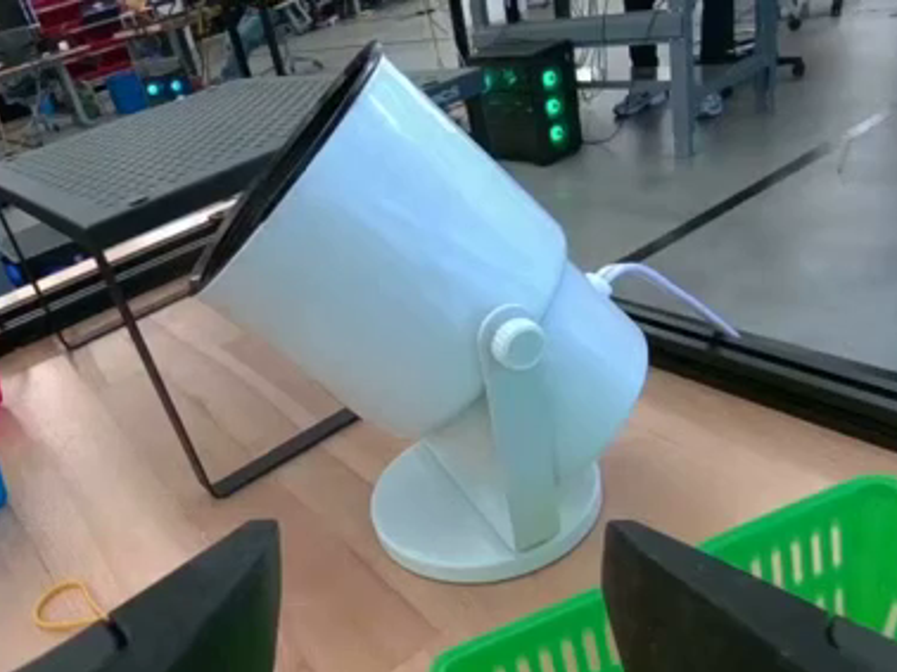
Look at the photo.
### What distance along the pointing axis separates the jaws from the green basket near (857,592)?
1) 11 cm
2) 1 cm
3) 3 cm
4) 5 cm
1

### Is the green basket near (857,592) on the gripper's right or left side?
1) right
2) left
1

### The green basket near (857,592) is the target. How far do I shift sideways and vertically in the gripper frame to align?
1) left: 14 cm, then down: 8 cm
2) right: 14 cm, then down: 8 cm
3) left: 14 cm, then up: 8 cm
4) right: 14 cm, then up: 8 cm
2

